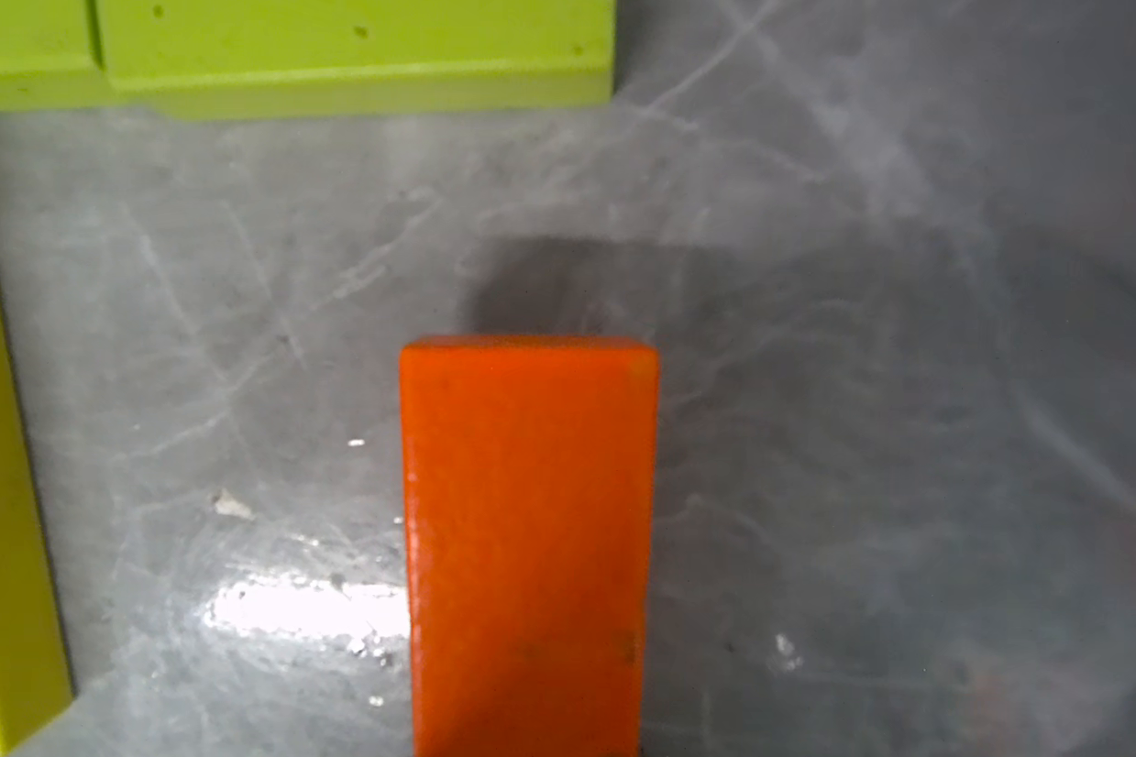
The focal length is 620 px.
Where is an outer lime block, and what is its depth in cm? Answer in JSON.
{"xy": [261, 10], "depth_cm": 7.0}
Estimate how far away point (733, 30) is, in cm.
7.7
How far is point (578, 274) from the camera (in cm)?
8.5
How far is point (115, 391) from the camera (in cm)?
9.7
